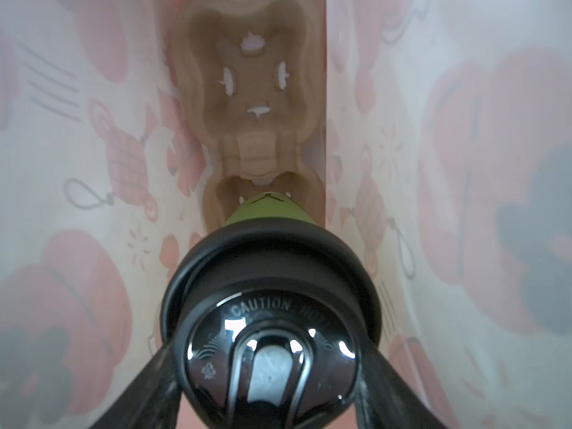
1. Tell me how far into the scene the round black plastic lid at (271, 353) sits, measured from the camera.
Roughly 3.0 inches.
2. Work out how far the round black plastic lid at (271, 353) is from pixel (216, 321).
Roughly 0.8 inches.
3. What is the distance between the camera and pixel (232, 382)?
Roughly 3.0 inches.
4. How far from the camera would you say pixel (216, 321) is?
Roughly 2.9 inches.
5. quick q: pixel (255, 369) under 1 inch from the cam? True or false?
False.
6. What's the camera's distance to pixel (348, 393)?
Roughly 3.3 inches.
